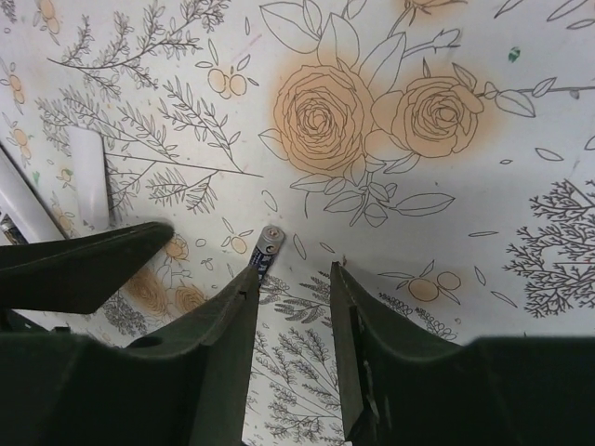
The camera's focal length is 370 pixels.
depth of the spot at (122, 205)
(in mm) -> 214 millimetres
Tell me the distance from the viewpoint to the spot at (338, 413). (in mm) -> 200 millimetres
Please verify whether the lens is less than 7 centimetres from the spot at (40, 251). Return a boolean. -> false
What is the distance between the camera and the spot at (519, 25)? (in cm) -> 9.9 centimetres
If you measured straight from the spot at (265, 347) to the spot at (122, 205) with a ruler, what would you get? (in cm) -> 11.7 centimetres
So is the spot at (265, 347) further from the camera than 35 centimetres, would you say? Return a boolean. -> false
